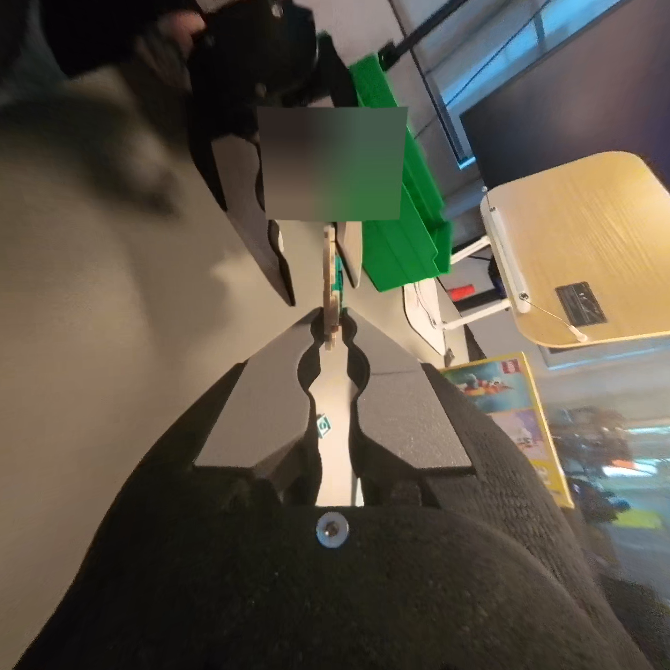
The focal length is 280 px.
Query: What's the range from the camera to point (123,53)?
Result: It's roughly 19.9 centimetres from the lens.
Query: How far away from the viewer does point (151,148) sit?
Result: It's roughly 20.2 centimetres from the lens.
Query: Camera distance of point (177,17)?
Result: Its depth is about 15.2 centimetres.
Query: Tell me the distance from the viewpoint to point (201,524).
Result: Roughly 5.1 centimetres.
Query: For this image, determine the depth of point (175,128).
Result: Around 22.3 centimetres.
Query: Quick one: depth of point (137,144)?
Result: Close to 19.5 centimetres.
Query: What depth does the camera see point (603,538) at?
Result: The camera is 385.5 centimetres from point (603,538).
